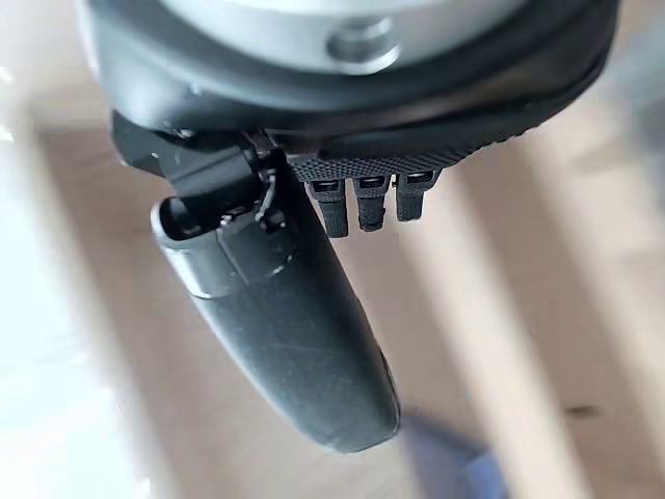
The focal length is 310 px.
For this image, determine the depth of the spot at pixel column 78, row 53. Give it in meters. 0.200 m.
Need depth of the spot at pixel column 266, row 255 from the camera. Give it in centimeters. The spot at pixel column 266, row 255 sits about 5.8 cm away.
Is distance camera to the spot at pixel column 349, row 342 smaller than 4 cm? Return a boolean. false
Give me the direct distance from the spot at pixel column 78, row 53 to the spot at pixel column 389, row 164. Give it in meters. ~0.241 m
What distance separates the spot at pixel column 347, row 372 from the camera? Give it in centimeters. Looks like 7.3 cm.
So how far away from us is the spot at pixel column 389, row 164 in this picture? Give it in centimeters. It's roughly 7.7 cm from the lens.
